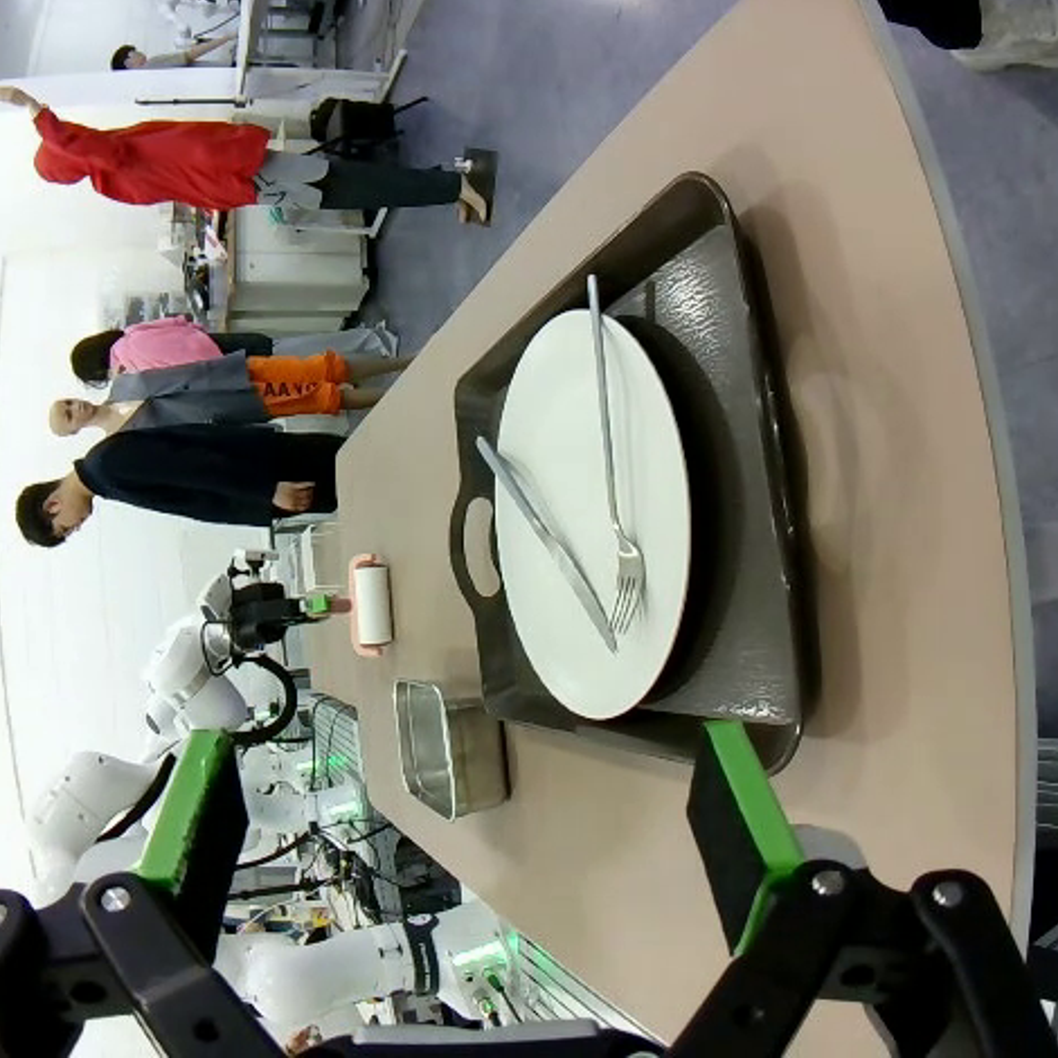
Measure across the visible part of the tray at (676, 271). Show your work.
Real size ≈ 29.6 cm
Opposite edges: (592, 255), (650, 749)
Size in pixels = √((650 − 592)² + (749 − 255)²) = 497 px
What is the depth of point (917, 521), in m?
0.293
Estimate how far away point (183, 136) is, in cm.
235.6
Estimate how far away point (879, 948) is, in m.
0.091
